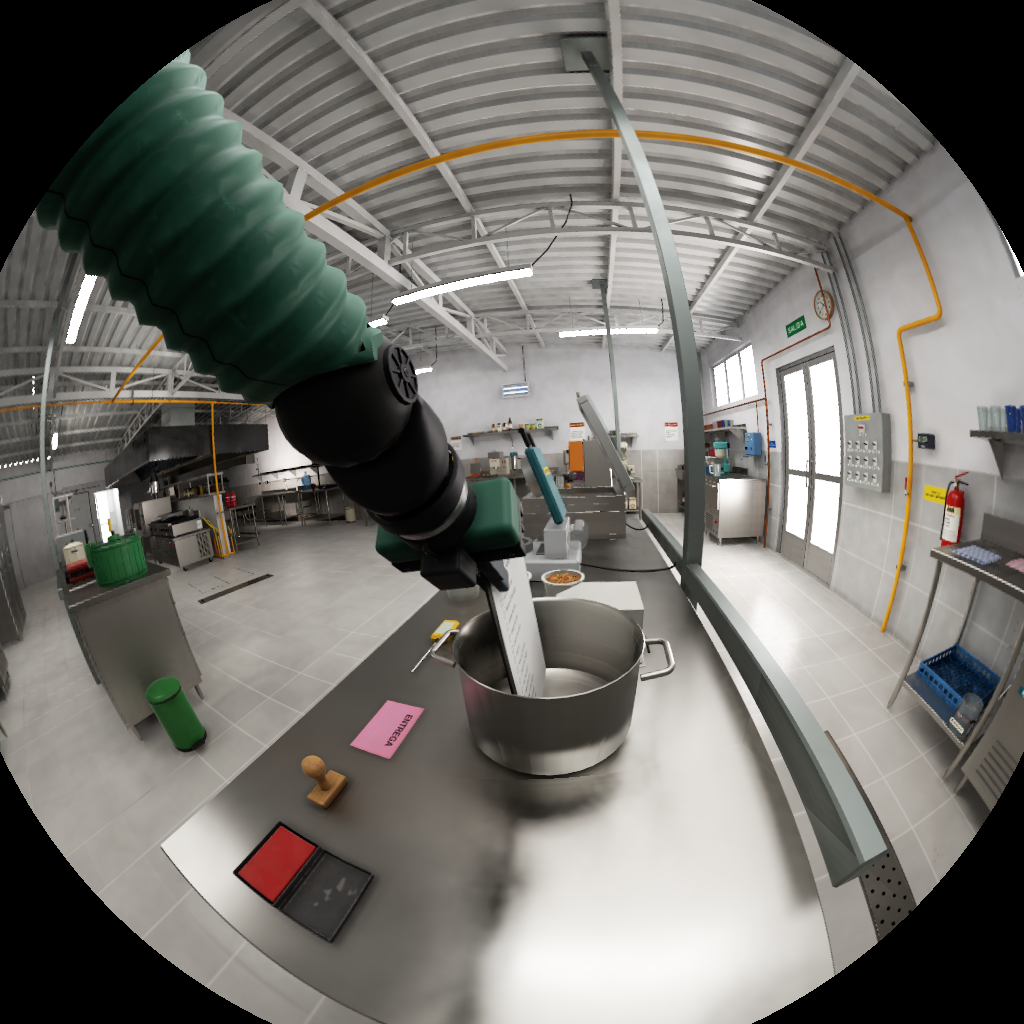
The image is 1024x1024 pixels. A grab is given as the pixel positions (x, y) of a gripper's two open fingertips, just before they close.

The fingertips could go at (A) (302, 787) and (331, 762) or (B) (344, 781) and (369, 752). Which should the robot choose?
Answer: A

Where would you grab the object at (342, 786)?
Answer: [[303, 790], [331, 760]]

